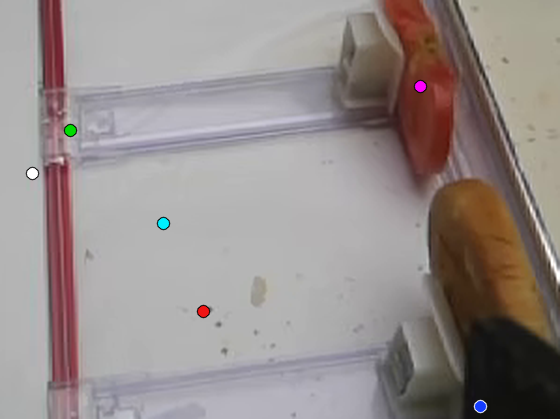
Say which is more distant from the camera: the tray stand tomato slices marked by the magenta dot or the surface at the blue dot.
The tray stand tomato slices marked by the magenta dot is farther.

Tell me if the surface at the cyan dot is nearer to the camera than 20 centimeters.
nope

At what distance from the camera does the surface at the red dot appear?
Estimated at 35.7 centimeters.

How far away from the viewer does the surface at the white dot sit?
The camera is 38.8 centimeters from the surface at the white dot.

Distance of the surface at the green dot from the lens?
40.0 centimeters.

